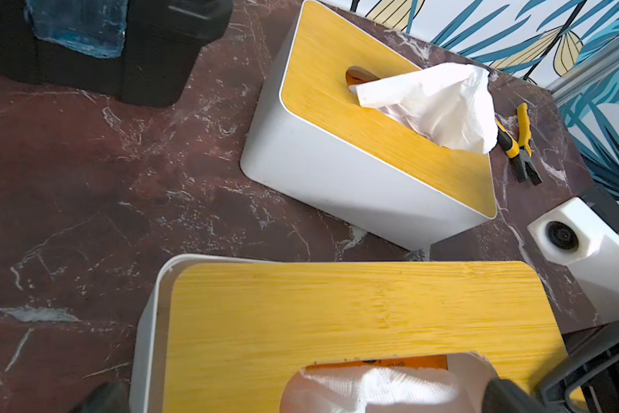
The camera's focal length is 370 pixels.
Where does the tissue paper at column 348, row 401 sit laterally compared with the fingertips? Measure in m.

Maybe 0.021 m right.

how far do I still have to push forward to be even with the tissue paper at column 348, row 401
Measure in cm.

Estimated 5.1 cm.

